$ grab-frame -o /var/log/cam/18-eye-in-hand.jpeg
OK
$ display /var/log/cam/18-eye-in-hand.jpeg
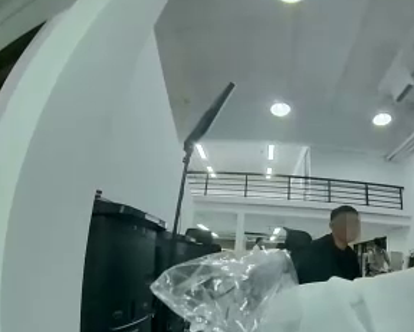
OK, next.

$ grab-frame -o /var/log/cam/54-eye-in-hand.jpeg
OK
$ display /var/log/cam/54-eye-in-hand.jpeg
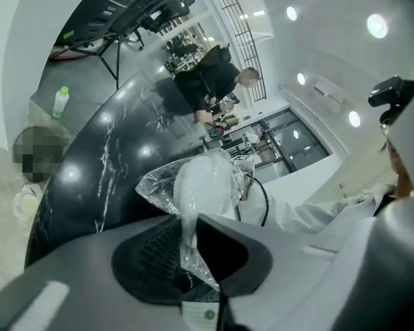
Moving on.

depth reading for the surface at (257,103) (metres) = 6.38
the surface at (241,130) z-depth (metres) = 6.43
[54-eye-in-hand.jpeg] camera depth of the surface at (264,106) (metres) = 6.13
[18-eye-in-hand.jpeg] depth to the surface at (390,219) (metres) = 4.87
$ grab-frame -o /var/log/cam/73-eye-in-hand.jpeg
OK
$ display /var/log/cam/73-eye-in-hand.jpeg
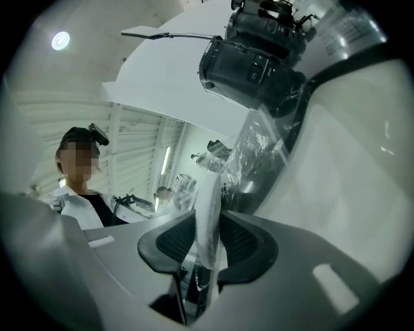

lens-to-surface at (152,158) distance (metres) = 3.29
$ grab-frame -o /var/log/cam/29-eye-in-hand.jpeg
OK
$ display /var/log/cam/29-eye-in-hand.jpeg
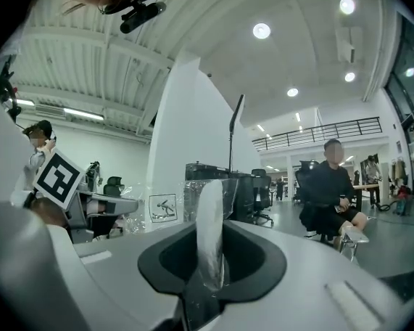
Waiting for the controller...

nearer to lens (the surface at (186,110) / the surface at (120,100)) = surface at (186,110)
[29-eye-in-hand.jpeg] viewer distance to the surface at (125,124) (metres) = 3.08
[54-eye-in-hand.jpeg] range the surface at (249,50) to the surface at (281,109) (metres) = 3.45
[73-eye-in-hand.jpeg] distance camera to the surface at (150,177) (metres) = 3.58
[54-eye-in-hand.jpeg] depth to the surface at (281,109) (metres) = 5.80
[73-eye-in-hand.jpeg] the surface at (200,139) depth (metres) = 4.21
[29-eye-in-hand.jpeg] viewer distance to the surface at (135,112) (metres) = 2.41
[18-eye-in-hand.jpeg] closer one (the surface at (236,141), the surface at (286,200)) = surface at (286,200)
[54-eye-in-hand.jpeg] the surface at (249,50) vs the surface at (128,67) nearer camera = surface at (128,67)
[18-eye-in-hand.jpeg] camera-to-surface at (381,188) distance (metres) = 5.48
